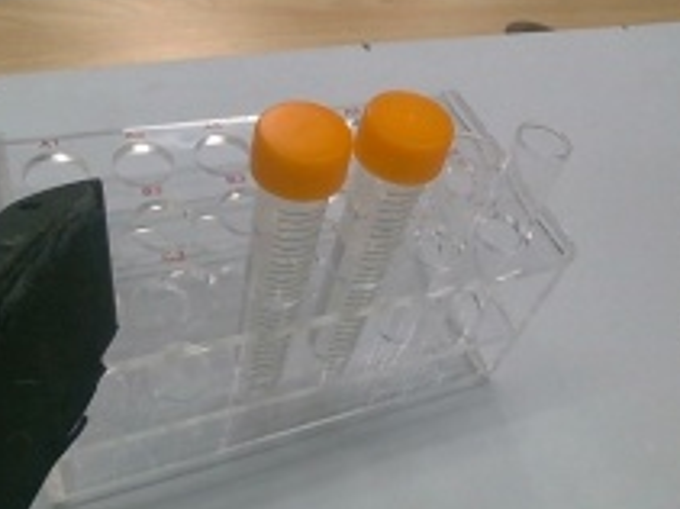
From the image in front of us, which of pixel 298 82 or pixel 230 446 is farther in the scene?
pixel 298 82

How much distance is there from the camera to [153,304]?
0.555 ft

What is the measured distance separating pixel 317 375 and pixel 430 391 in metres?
0.054

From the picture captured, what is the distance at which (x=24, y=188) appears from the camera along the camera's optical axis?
0.608ft

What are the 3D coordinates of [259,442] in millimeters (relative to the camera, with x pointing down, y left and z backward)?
(60, 26, -229)

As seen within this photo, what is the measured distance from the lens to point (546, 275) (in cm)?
21.0

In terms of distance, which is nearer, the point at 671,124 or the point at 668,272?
the point at 668,272

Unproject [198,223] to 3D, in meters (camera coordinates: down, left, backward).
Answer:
(-0.008, 0.038, -0.189)

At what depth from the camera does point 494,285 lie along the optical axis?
0.204m

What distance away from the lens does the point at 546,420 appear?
0.256 metres

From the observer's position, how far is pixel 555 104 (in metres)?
0.391

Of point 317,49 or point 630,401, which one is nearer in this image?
point 630,401

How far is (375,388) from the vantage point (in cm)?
23.9

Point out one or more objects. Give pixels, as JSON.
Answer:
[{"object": "clear plastic tube rack", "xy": [178, 304]}]

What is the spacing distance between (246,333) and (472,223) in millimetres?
77

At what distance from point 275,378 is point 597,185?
216 mm

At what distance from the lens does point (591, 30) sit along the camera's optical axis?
17.94 inches

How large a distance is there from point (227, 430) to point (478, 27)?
34.9 cm
